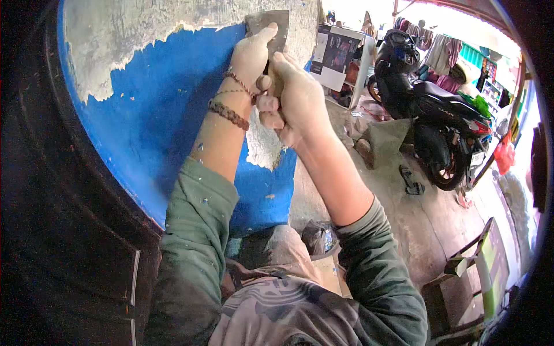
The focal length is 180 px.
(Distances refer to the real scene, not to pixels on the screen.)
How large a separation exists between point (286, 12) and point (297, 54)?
0.284ft

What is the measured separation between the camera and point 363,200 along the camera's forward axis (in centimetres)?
22.2

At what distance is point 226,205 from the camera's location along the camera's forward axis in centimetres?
22.2

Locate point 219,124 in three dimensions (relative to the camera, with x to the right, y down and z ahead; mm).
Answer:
(-63, -50, 197)

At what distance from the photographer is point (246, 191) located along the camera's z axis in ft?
1.84

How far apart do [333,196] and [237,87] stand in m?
0.18

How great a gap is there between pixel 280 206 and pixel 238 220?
19.5cm

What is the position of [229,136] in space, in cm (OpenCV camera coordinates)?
(-5.2, -3.6, 20.7)

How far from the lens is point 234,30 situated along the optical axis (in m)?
0.23

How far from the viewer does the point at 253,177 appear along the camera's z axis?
511mm

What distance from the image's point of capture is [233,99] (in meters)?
0.20

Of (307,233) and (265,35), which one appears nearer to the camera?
(265,35)

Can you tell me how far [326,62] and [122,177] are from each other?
1975 mm

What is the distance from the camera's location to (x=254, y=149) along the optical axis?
0.44 m

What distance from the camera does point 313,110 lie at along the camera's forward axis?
163 millimetres

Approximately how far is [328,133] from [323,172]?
0.158 ft

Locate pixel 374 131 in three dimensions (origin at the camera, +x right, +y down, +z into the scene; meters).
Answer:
(0.822, -0.287, 1.257)

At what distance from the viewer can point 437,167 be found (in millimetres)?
1083

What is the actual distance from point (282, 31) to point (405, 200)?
4.354 ft
